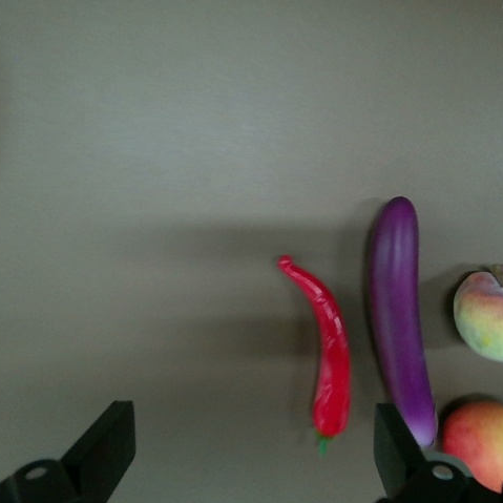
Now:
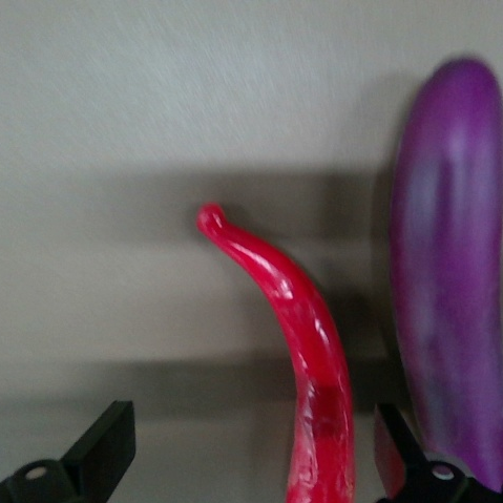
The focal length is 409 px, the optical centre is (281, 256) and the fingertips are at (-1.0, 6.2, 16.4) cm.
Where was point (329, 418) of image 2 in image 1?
[338, 361]
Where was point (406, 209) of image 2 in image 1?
[376, 262]
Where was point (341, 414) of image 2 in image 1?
[344, 359]
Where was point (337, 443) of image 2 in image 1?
[342, 373]
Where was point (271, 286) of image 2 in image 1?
[312, 295]
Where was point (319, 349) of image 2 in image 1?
[334, 327]
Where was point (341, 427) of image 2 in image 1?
[344, 366]
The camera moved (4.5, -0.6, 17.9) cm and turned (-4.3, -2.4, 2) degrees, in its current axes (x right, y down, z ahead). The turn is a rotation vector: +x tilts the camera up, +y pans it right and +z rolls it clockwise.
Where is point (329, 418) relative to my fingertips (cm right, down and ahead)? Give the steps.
Match in image 1: (338, 361)
Lens distortion: small
Without the rotation = (338, 361) rotated by (4.3, 2.4, -2) degrees = (358, 327)
Parallax in y = 327 - 418 = -91 px
Pixels from centre = 327 - 256 = 71 px
Depth = (focal length × move down - pixels from centre × move ahead) / parallax = (409 × (-0.6) - 71 × 17.9) / (-91) = (-245.4 - 1270.9) / (-91) = -1516.3 / (-91) = 16.7 cm
Right of the camera = (x - centre x) × depth / focal length = (329 - 281) × 16.7 / 409 = 2.0 cm
Down from the camera = (y - centre y) × depth / focal length = (418 - 256) × 16.7 / 409 = 6.6 cm
Offset = (right, down, depth) - fingertips = (2.0, 6.6, 16.7) - (-1.0, 6.2, 16.4) = (3.0, 0.4, 0.3) cm
Is that point where the fingertips would close? maybe
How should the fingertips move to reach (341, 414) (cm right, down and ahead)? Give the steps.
Match in image 1: (344, 359)
Lens distortion: small
Without the rotation = (344, 359) rotated by (4.3, 2.4, -2) degrees = (364, 325)
Parallax in y = 325 - 414 = -89 px
Pixels from centre = 325 - 256 = 69 px
Depth = (focal length × move down - pixels from centre × move ahead) / parallax = (409 × (-0.6) - 69 × 17.9) / (-89) = (-245.4 - 1235.1) / (-89) = -1480.5 / (-89) = 16.6 cm
Right of the camera = (x - centre x) × depth / focal length = (341 - 281) × 16.6 / 409 = 2.4 cm
Down from the camera = (y - centre y) × depth / focal length = (414 - 256) × 16.6 / 409 = 6.4 cm
Offset = (right, down, depth) - fingertips = (2.4, 6.4, 16.6) - (-1.0, 6.2, 16.4) = (3.4, 0.2, 0.2) cm
Is that point where the fingertips would close? maybe
